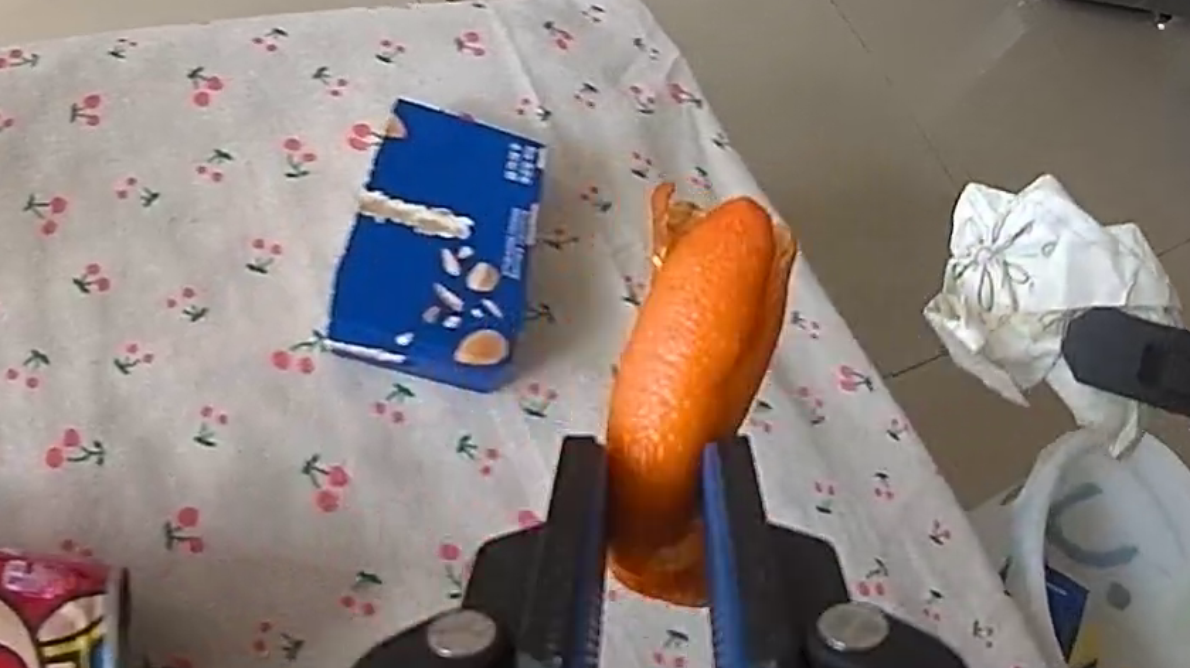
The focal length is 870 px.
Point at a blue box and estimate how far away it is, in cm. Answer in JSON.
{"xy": [442, 249], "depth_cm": 27.0}
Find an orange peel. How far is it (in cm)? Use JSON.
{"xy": [697, 334], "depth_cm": 12.4}
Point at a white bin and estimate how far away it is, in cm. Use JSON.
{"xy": [1172, 561], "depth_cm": 44.6}
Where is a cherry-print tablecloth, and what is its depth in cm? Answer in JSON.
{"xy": [53, 320], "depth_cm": 22.0}
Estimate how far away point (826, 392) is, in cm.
34.6
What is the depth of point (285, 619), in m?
0.212
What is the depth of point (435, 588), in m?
0.236
